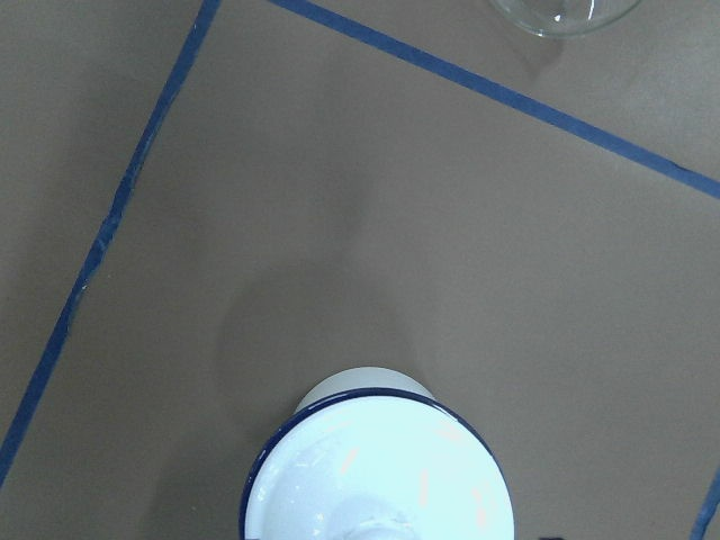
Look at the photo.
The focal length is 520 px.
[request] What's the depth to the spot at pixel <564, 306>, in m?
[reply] 0.316 m
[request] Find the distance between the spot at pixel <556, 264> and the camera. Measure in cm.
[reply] 31.6 cm
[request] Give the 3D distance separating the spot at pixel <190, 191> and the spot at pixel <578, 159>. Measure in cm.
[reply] 23.6 cm
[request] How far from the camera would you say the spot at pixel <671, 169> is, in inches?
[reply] 12.5 in
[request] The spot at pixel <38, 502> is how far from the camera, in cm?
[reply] 30.9 cm
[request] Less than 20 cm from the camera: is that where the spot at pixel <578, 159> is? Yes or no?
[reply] no
